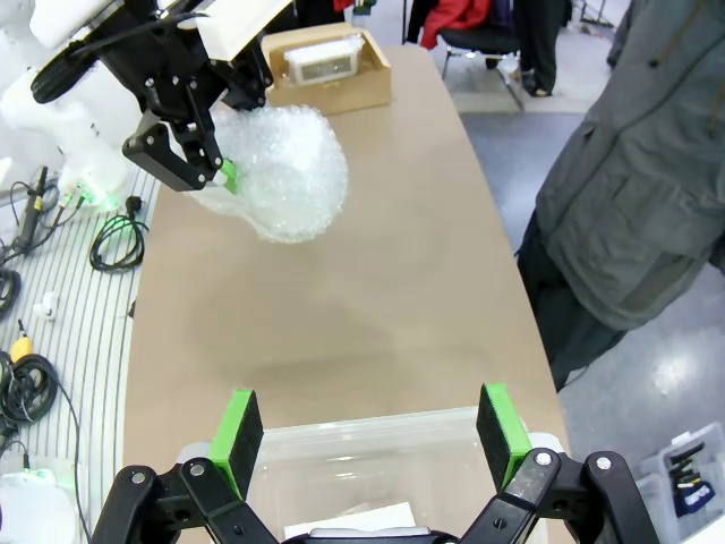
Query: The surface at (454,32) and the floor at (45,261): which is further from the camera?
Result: The surface at (454,32).
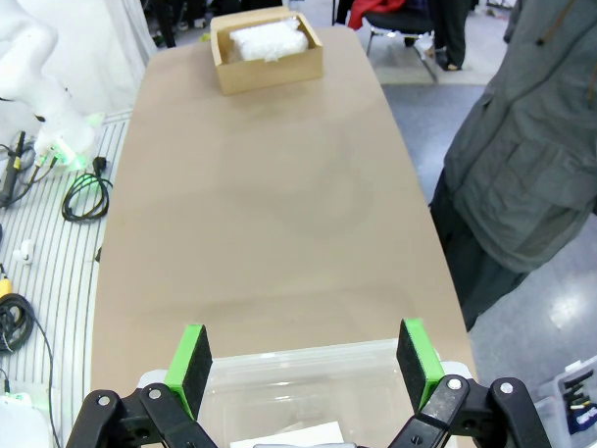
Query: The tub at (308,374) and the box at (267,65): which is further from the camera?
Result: The box.
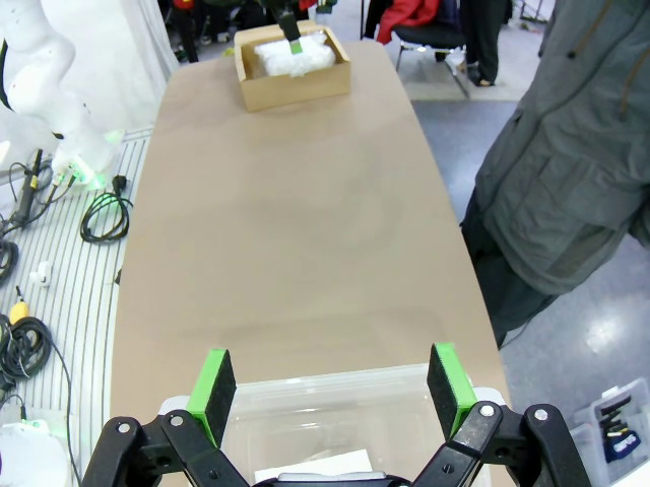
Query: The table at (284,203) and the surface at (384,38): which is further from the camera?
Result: The surface at (384,38).
